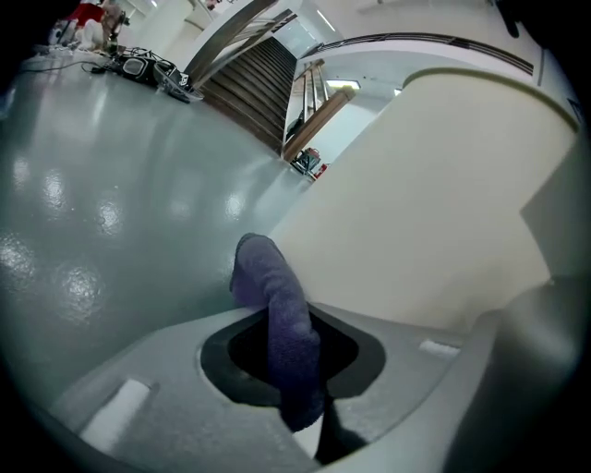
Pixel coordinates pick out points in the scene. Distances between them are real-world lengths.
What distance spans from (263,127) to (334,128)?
241.5 centimetres

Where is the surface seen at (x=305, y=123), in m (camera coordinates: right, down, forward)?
(0.149, -1.395, 1.478)

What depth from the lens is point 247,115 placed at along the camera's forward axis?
48.94 inches

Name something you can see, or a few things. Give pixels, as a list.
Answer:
- cream trash bin [442,203]

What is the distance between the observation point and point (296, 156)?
216.7cm

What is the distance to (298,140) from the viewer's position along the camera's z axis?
1.549 m

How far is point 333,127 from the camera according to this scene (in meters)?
2.932

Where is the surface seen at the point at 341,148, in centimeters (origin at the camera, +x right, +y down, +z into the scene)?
(104.1, -187.0, 266.5)

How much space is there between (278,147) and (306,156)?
72.3 centimetres

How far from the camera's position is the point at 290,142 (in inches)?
62.66

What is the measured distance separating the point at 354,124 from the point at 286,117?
1.784m

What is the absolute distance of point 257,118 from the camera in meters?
1.415

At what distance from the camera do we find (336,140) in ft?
9.164

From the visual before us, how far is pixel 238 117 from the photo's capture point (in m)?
1.222
